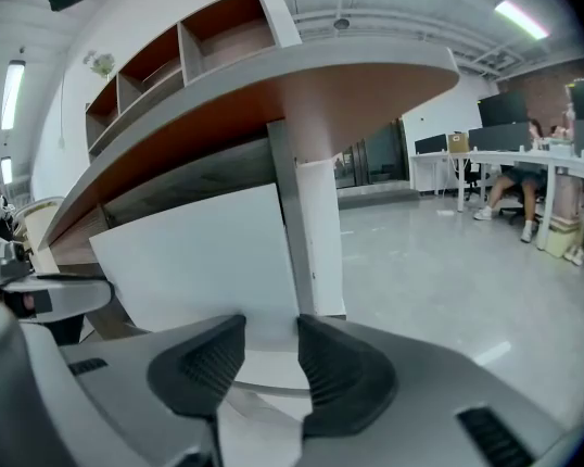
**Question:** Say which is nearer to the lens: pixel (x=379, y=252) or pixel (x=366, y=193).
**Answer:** Pixel (x=379, y=252) is closer.

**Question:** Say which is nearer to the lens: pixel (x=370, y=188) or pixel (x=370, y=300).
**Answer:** Pixel (x=370, y=300) is closer.

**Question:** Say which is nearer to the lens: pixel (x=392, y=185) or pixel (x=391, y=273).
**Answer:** Pixel (x=391, y=273) is closer.

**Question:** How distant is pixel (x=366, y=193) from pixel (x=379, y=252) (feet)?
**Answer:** Around 5.6 ft, point to point.

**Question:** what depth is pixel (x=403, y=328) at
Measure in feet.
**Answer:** Pixel (x=403, y=328) sits about 2.1 ft away.

